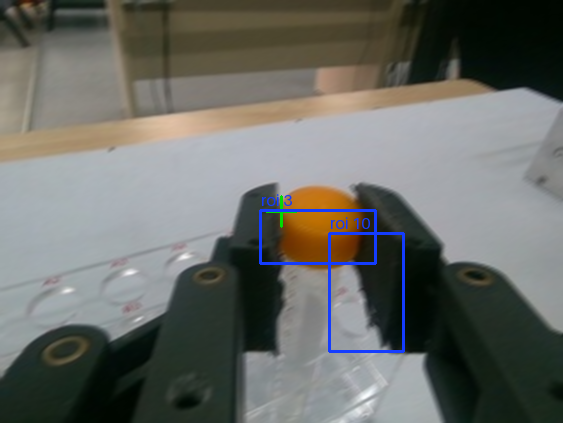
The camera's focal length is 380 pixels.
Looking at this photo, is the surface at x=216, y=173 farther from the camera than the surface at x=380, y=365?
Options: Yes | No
Yes
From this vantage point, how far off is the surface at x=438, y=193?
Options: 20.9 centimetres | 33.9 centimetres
33.9 centimetres
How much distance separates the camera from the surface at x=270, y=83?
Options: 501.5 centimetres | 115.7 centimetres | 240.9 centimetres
240.9 centimetres
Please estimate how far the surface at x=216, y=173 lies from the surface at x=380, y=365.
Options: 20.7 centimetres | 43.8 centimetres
20.7 centimetres
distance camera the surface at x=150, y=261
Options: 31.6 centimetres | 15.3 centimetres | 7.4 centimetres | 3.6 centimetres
15.3 centimetres
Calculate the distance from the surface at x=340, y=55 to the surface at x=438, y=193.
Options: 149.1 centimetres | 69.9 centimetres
149.1 centimetres
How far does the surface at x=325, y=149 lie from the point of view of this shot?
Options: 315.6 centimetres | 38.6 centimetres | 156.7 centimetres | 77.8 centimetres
38.6 centimetres
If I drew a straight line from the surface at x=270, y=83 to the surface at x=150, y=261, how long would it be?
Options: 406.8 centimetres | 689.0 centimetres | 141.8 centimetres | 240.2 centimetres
240.2 centimetres
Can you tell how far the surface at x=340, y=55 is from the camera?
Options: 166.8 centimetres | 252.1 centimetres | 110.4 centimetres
166.8 centimetres
